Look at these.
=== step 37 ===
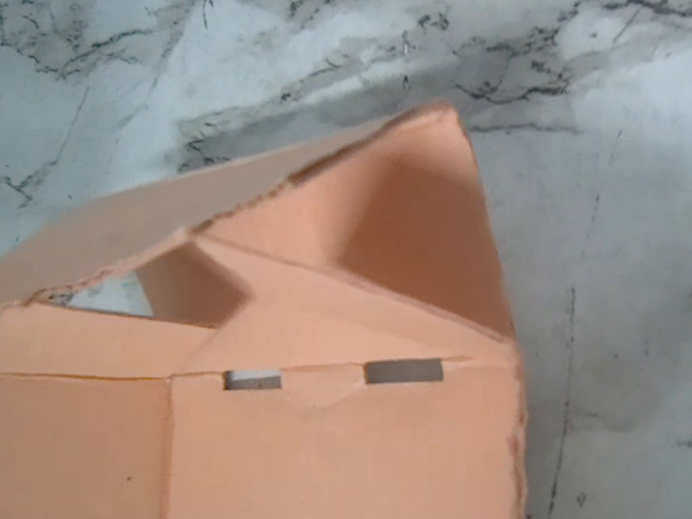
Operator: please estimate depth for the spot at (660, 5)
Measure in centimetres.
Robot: Approx. 12.6 cm.
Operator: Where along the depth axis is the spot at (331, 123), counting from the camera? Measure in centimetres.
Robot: Approx. 17.2 cm.
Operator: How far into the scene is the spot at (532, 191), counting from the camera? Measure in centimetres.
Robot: Approx. 13.4 cm.
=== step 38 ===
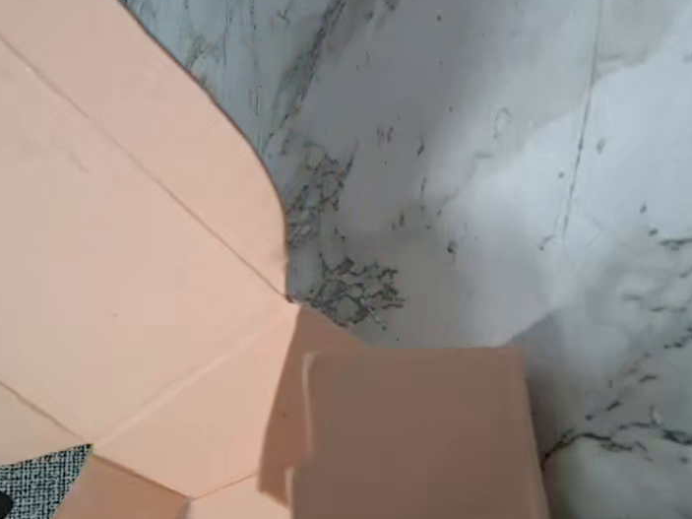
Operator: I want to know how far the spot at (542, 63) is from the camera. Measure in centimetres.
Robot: Approx. 14.0 cm.
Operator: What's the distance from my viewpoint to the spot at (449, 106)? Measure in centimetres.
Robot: Approx. 17.4 cm.
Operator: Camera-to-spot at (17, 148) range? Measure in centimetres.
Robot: Approx. 15.9 cm.
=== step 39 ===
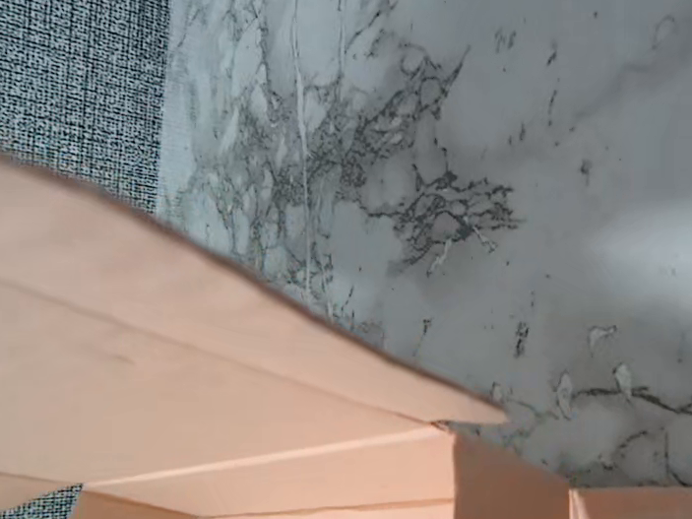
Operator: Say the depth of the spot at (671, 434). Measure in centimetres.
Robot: Approx. 11.6 cm.
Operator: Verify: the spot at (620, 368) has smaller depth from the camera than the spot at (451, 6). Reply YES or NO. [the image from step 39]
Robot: YES.
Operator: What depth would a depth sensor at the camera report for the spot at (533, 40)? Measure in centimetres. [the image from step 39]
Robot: Approx. 17.6 cm.
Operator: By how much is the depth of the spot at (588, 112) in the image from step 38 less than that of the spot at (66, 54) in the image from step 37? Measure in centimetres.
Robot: 12.0 cm.
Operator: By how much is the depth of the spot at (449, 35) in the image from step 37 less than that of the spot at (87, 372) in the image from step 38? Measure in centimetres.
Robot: 4.9 cm.
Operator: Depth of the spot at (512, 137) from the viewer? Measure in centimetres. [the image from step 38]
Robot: Approx. 14.7 cm.
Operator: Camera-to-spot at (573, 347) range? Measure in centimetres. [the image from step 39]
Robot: Approx. 14.7 cm.
